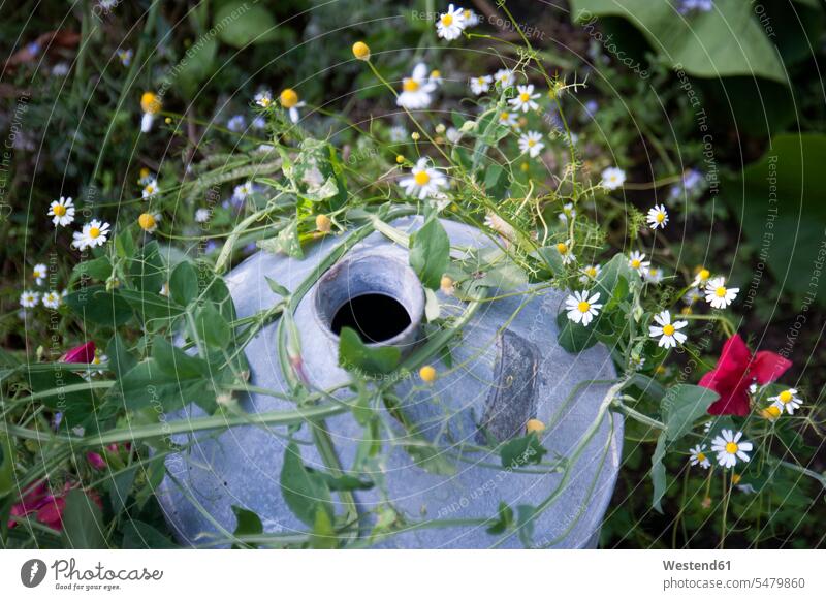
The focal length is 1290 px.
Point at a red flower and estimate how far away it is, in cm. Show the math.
Location: (740, 375)
Endpoints: (708, 407), (773, 352)
Size in the image = √((773 − 708)² + (407 − 352)²) = 85 px
Physical size ≈ 4.6 cm
Distance from the camera = focal length × physical size ÷ size in the image = 1290 × 4.6 ÷ 85 = 69.8 cm
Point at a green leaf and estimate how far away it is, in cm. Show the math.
Location: (303, 487)
Endpoints: (287, 445), (314, 525)
Size in the image = √((314 − 287)² + (525 − 445)²) = 84 px
Physical size ≈ 3.8 cm
Distance from the camera = focal length × physical size ÷ size in the image = 1290 × 3.8 ÷ 84 = 58.4 cm
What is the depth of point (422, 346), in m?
0.612
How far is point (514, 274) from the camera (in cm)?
66.7
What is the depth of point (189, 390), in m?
0.604
